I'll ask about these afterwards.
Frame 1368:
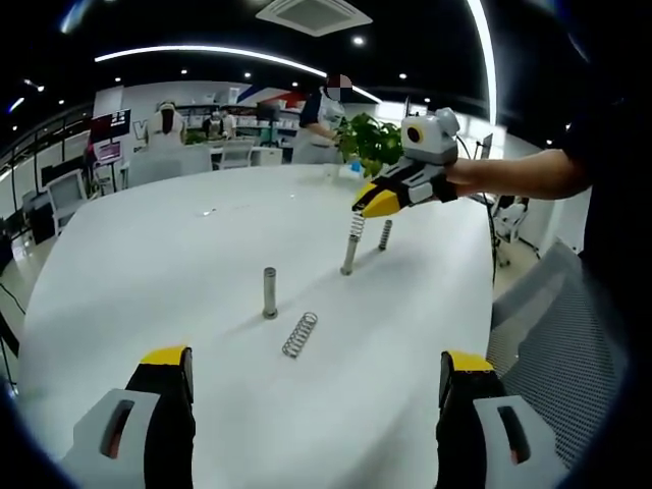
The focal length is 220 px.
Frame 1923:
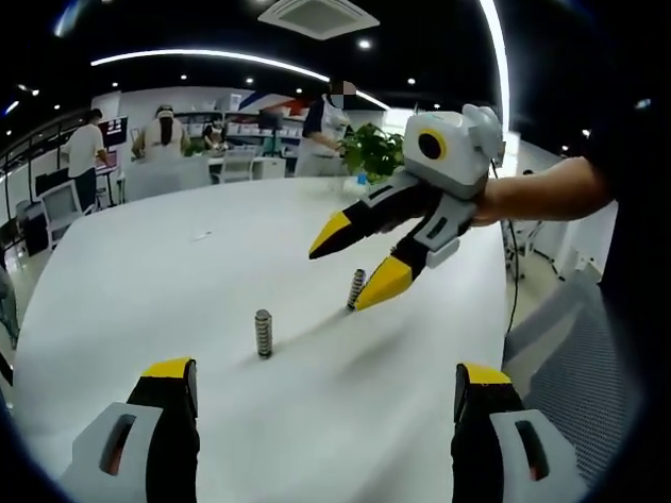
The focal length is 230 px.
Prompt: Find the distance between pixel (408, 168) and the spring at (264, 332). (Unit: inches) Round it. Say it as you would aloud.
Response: Eight inches.

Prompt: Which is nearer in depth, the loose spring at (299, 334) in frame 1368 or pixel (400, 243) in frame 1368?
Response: The loose spring at (299, 334) in frame 1368.

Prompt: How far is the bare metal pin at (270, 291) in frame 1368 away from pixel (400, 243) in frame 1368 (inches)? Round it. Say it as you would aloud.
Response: Twelve inches.

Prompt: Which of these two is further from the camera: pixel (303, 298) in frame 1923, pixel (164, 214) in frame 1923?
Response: Pixel (164, 214) in frame 1923.

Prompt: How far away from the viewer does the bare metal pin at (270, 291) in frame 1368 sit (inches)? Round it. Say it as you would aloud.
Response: Eight inches.

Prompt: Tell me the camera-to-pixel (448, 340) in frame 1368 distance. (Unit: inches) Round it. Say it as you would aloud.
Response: Eight inches.

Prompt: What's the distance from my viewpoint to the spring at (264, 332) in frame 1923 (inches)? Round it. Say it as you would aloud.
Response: Seven inches.

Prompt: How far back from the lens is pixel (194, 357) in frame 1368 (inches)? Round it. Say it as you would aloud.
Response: Six inches.

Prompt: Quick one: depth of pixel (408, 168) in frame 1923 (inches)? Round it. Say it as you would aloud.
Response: Eight inches.

